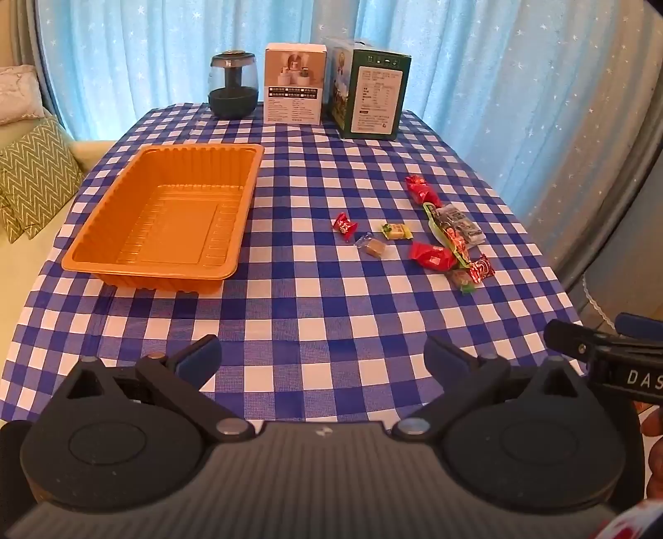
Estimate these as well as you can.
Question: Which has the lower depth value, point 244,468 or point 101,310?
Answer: Point 244,468

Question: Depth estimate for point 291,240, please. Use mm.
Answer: About 408 mm

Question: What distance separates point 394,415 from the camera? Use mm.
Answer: About 262 mm

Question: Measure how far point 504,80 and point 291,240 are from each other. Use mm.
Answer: About 876 mm

